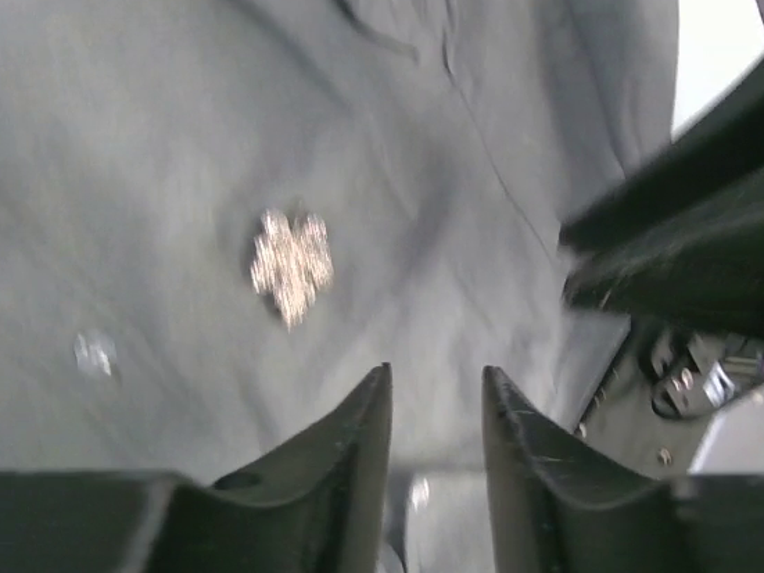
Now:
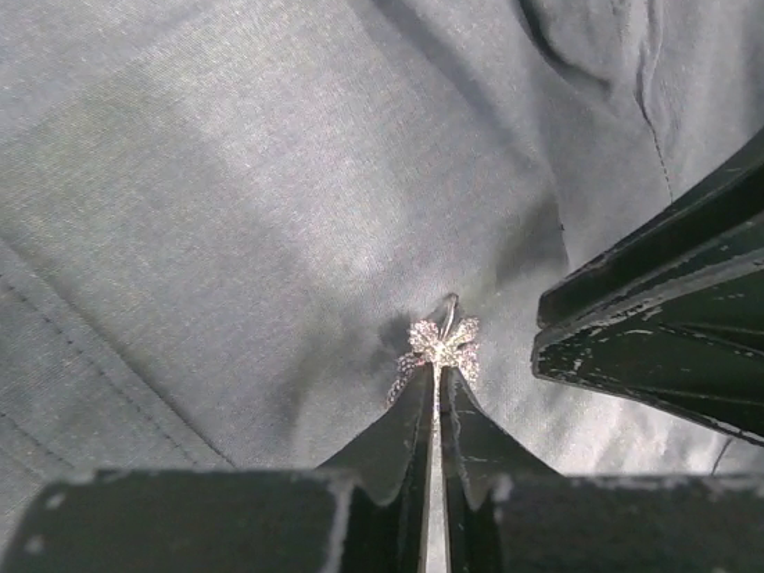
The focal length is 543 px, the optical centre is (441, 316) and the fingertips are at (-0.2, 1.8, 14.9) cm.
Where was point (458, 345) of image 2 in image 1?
[309, 241]
